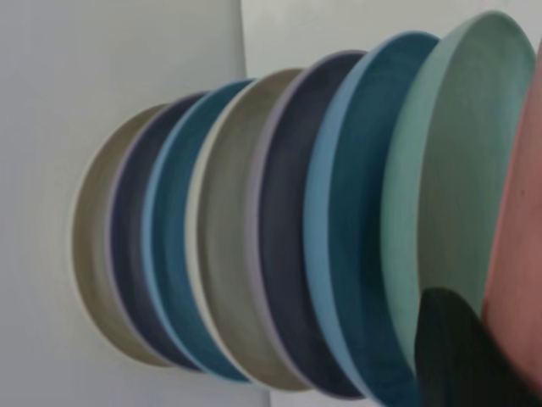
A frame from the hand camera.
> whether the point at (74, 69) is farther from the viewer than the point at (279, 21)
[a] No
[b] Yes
[a]
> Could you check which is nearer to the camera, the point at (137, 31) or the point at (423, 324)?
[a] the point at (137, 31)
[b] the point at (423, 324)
[b]
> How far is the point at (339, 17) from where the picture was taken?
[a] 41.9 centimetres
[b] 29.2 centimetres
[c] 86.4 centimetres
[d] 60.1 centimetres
[a]
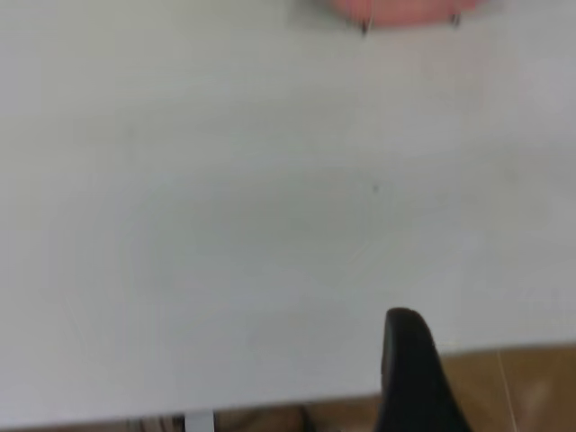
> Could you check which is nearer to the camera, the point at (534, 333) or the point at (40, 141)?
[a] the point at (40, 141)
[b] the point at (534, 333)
[b]
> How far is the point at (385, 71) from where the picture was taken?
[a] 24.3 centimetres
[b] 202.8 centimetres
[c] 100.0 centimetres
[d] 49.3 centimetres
[d]
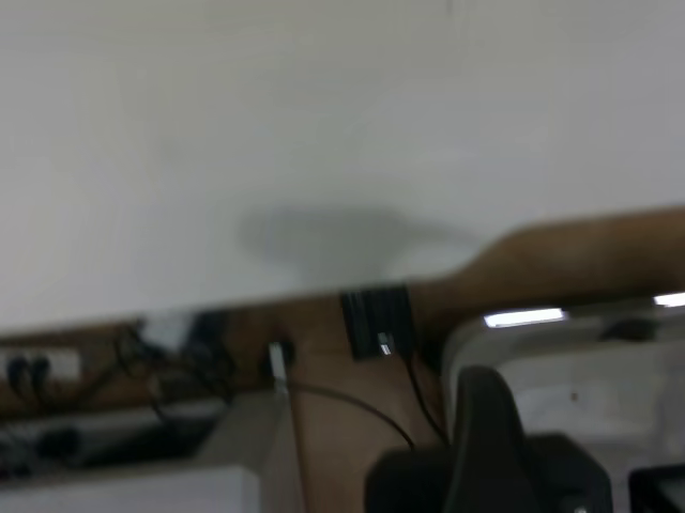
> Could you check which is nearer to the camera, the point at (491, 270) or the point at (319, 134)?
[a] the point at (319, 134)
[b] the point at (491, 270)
[a]
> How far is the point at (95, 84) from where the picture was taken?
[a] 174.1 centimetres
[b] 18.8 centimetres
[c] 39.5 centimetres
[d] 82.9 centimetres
[c]
